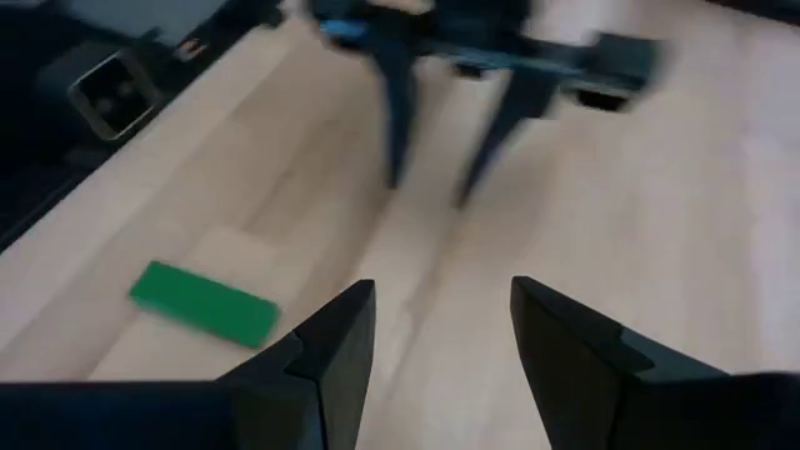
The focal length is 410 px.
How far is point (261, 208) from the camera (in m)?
0.255
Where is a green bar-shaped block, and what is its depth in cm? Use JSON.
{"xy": [193, 299], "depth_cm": 20.4}
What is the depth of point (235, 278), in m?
0.229
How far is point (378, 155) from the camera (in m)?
0.288
